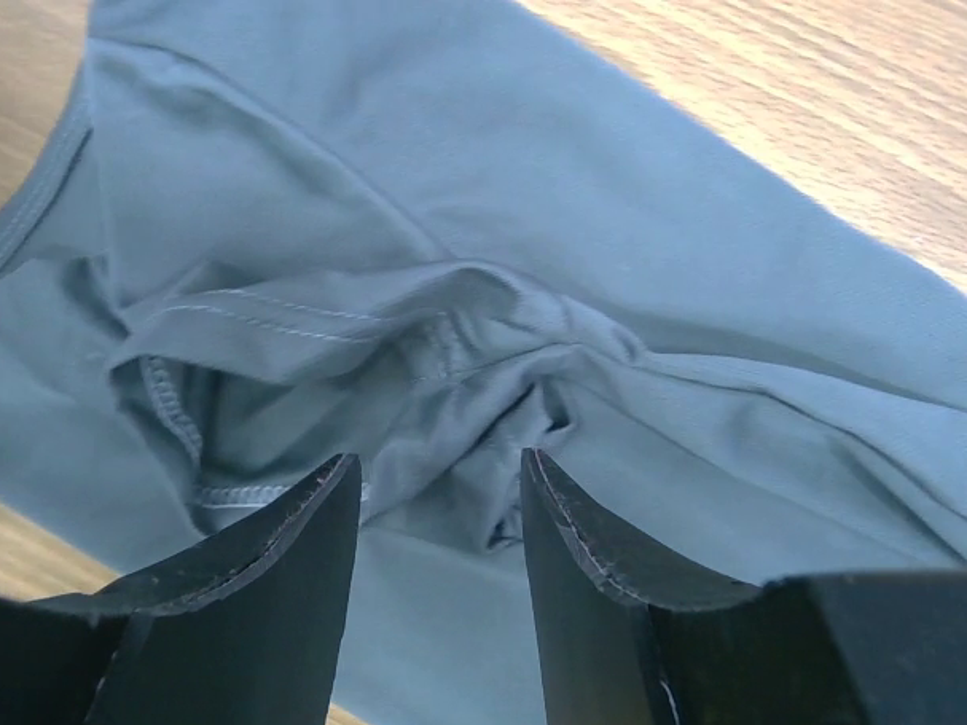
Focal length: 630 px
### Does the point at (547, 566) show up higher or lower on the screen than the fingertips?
The point at (547, 566) is lower in the photo.

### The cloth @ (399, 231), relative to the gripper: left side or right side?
I'd say left.

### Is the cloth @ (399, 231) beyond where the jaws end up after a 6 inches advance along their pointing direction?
nope

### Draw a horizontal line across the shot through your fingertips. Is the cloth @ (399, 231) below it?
Nope.

